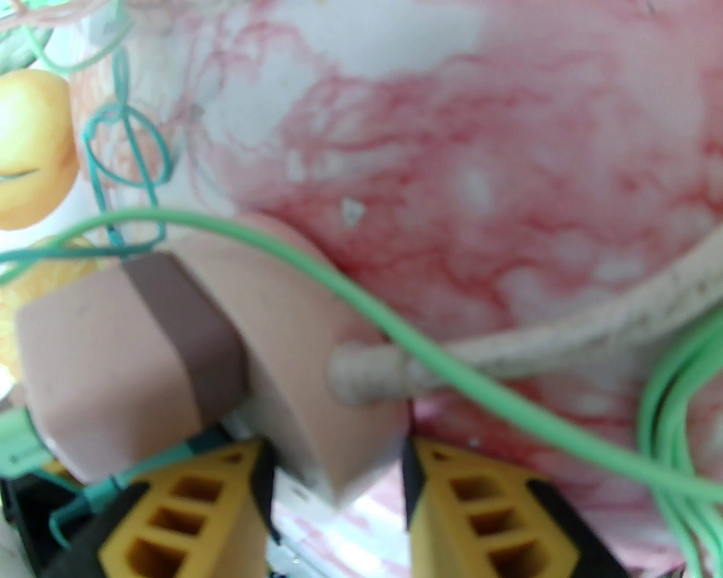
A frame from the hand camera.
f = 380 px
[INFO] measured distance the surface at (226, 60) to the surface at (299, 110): 3.6 cm
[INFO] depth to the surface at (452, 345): 6.8 cm
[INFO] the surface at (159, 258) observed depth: 8.1 cm
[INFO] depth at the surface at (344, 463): 7.6 cm
